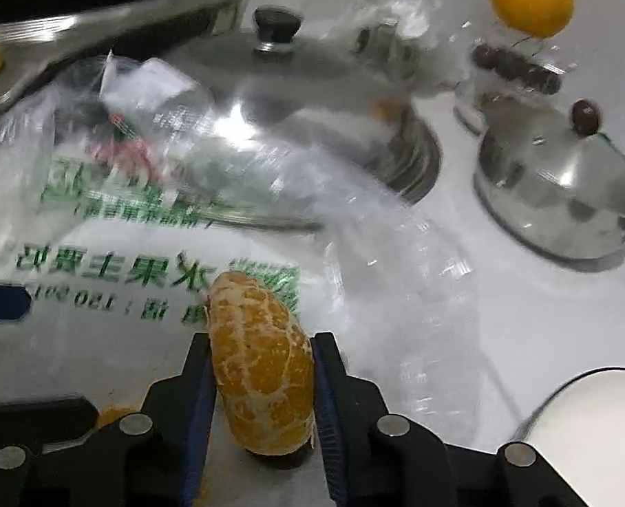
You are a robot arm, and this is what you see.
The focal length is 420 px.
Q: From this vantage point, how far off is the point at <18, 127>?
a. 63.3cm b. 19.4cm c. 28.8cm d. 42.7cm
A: b
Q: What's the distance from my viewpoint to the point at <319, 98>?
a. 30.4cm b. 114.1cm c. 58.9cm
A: a
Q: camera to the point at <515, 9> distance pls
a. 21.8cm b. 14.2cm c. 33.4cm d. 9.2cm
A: c
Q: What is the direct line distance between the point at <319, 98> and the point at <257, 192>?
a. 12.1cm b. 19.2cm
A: a
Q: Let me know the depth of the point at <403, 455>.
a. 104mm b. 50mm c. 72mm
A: c
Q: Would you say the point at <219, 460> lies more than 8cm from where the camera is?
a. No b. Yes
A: b
